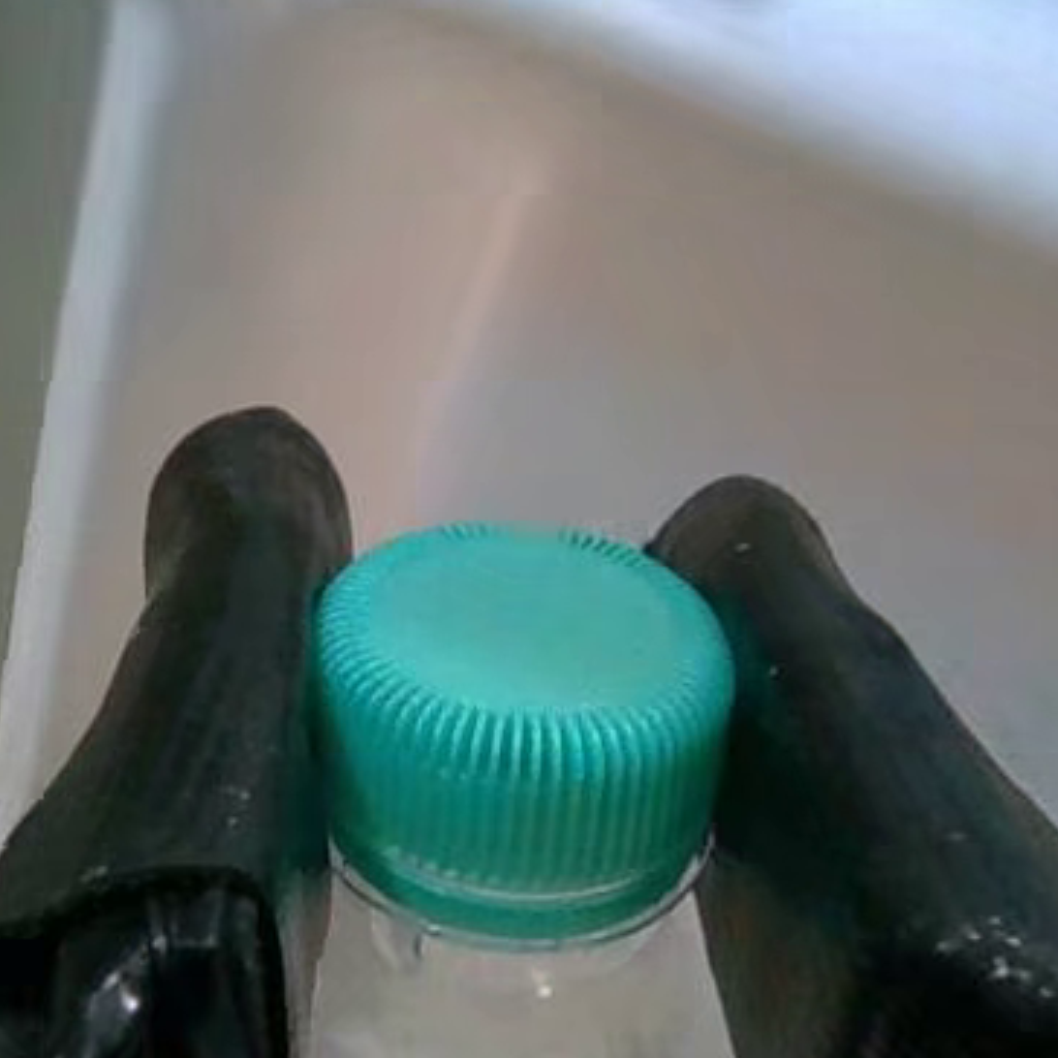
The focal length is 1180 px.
(1) What's the grasp width for the green ribbed cap? Tell me briefly.
Solution: Roughly 2.6 centimeters.
